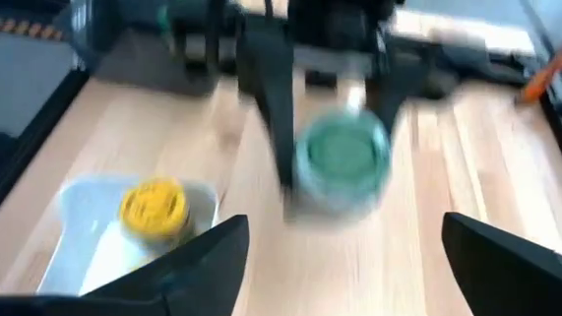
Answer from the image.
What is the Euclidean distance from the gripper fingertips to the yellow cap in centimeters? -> Roughly 18.5 cm.
